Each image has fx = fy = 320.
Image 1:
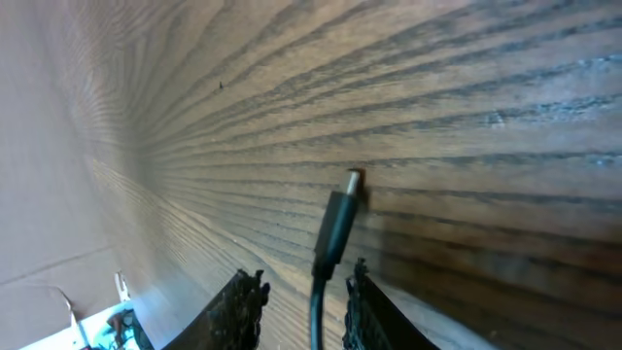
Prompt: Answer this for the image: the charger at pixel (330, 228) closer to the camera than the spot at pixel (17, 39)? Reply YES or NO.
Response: YES.

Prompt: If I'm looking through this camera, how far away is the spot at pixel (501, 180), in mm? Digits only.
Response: 69

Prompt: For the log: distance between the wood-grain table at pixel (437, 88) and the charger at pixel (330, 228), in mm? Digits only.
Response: 48

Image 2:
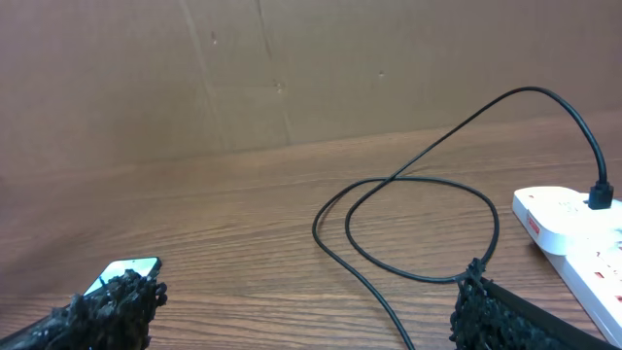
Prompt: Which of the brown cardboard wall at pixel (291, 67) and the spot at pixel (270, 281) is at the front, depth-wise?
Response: spot at pixel (270, 281)

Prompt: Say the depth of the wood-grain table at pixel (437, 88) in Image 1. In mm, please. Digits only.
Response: 74

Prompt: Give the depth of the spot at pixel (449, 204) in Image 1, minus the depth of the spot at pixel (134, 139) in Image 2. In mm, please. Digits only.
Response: -634

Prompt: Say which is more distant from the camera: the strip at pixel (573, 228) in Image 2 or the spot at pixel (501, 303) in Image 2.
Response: strip at pixel (573, 228) in Image 2

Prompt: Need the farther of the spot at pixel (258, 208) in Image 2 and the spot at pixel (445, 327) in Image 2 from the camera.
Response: spot at pixel (258, 208) in Image 2

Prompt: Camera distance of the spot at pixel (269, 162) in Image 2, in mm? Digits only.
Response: 604

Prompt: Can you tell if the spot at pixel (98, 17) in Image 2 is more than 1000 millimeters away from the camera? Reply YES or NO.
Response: NO.

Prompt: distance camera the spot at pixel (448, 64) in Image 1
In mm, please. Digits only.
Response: 70

